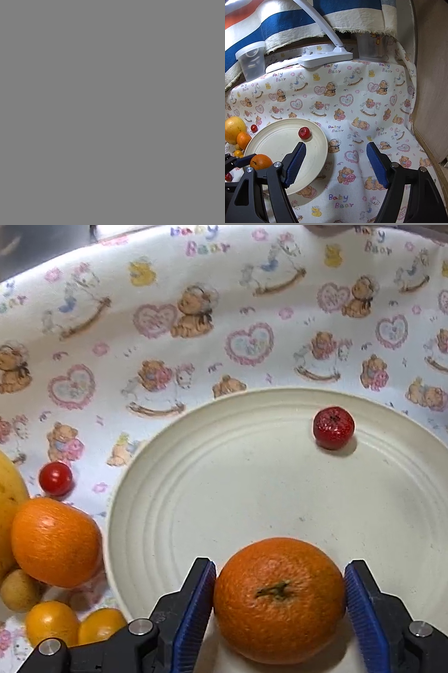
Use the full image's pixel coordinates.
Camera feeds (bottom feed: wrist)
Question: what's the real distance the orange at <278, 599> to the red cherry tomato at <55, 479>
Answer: Approximately 17.0 centimeters

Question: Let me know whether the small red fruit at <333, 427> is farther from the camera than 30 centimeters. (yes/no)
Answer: No

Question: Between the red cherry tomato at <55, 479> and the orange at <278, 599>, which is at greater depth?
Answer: The red cherry tomato

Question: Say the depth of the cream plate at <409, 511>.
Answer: Approximately 15.3 centimeters

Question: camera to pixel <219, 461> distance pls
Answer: Approximately 20.0 centimeters

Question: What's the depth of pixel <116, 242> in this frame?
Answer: Approximately 16.2 centimeters

